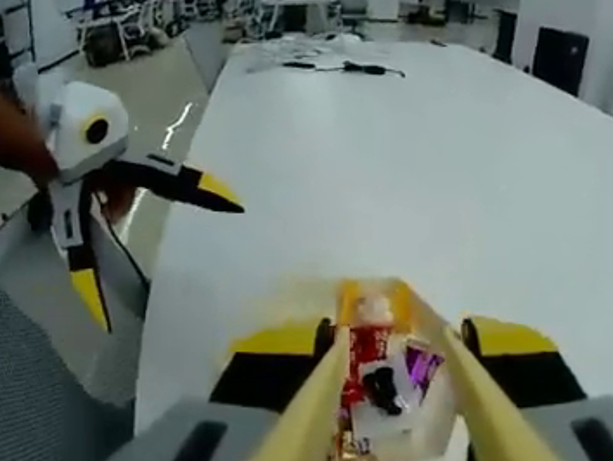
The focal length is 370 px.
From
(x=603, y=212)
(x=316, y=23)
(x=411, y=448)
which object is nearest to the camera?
(x=411, y=448)

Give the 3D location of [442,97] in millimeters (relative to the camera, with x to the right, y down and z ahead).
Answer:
(365, -360, 898)

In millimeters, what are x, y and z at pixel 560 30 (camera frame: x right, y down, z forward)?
(1974, -1567, 2057)

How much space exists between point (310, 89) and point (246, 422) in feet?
3.26

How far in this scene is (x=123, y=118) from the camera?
0.917 feet

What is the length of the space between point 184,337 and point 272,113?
1.966 feet

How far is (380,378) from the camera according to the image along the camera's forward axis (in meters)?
0.28

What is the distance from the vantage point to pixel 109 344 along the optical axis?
13.27 inches

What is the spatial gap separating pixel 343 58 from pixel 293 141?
2.224 ft

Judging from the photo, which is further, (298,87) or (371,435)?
(298,87)

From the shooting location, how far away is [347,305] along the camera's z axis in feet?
1.15

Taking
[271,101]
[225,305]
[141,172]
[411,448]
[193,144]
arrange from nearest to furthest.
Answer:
[411,448]
[141,172]
[225,305]
[193,144]
[271,101]

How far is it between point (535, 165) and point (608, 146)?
0.978 ft

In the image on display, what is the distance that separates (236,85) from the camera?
1.01 meters

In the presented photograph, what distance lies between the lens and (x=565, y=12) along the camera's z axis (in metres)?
1.95

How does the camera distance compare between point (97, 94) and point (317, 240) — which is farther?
point (317, 240)

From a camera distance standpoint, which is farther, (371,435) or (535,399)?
(371,435)

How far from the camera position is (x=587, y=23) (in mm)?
1772

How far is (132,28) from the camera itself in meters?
4.57

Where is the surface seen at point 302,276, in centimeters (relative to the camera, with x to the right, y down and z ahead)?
(-0.6, 5.3, 42.1)

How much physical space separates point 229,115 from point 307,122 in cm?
19.7

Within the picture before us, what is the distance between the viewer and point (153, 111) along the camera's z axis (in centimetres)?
310.0

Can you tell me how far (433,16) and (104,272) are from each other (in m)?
5.94
